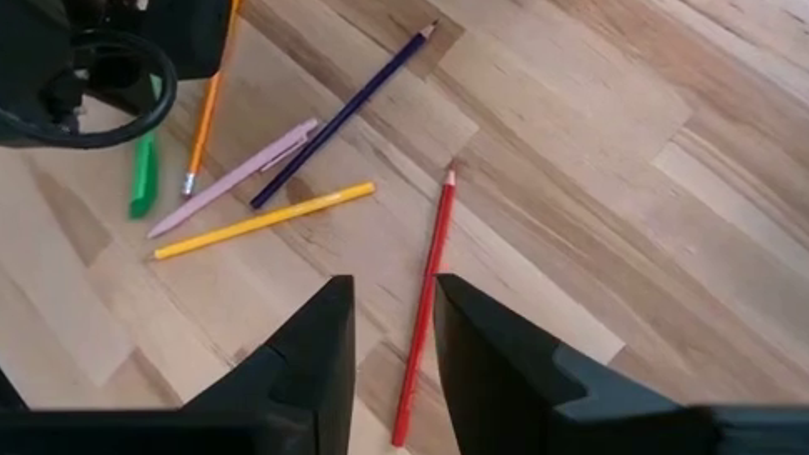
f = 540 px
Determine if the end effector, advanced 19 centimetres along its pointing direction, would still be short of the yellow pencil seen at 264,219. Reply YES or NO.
YES
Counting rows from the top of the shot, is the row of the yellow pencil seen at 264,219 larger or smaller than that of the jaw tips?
smaller
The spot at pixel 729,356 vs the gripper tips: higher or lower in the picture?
lower
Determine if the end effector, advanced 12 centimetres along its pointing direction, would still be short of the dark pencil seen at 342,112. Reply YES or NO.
YES
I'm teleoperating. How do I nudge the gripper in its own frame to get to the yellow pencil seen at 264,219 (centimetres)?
left by 6.7 centimetres, down by 8.1 centimetres, forward by 23.9 centimetres
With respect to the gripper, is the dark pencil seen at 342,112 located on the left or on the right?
left
